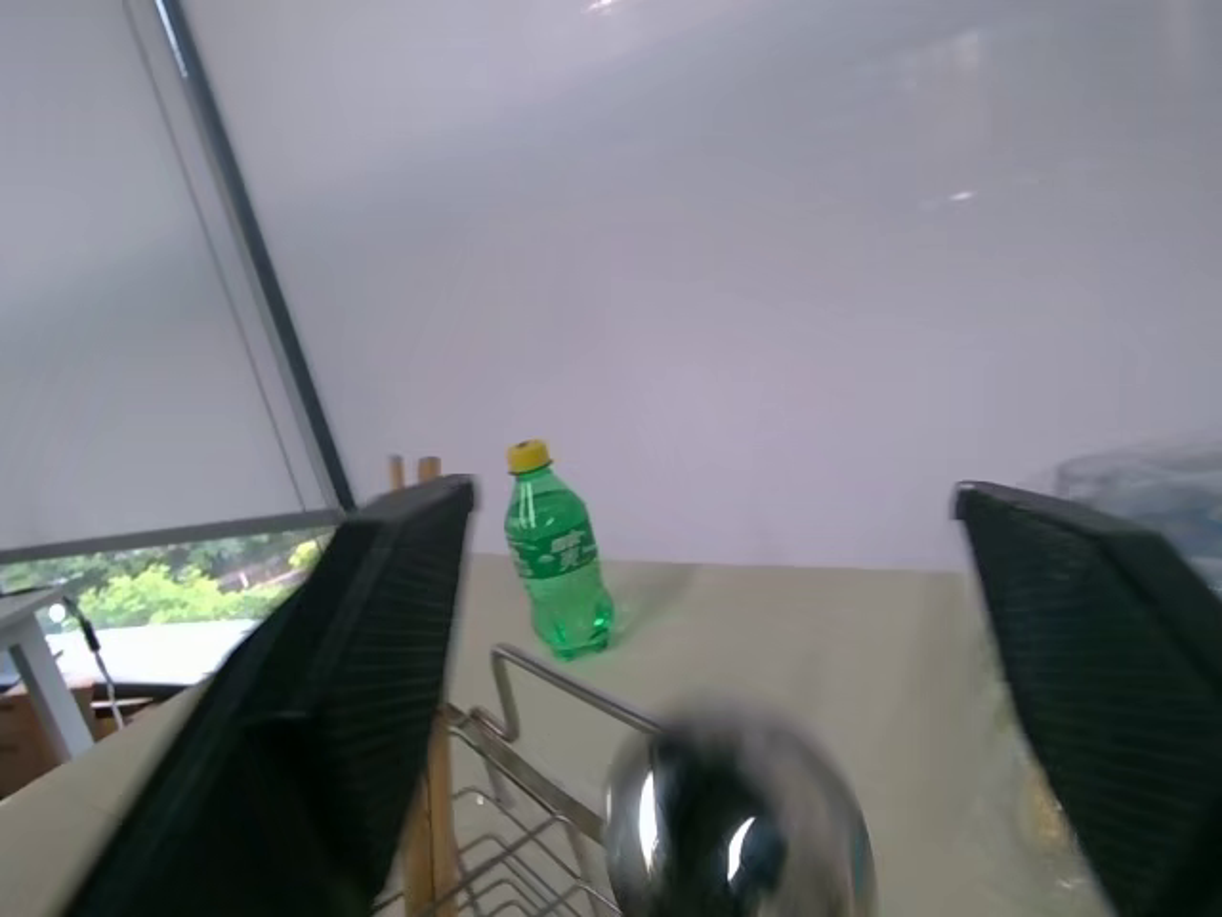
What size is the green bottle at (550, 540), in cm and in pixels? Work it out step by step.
Physical size: about 17.0 cm
Endpoints: (523, 442), (583, 655)
Apparent size = sqrt((583 - 523)^2 + (655 - 442)^2) = 221 px
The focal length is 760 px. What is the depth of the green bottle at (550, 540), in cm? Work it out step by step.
Depth = focal length * physical size / apparent size = 760 * 17.0 / 221 = 58.5 cm
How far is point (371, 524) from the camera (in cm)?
7.4
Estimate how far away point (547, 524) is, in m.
0.568
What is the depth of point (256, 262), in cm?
109.9
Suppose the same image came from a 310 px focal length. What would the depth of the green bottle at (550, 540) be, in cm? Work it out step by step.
Depth = focal length * physical size / apparent size = 310 * 17.0 / 221 = 23.8 cm
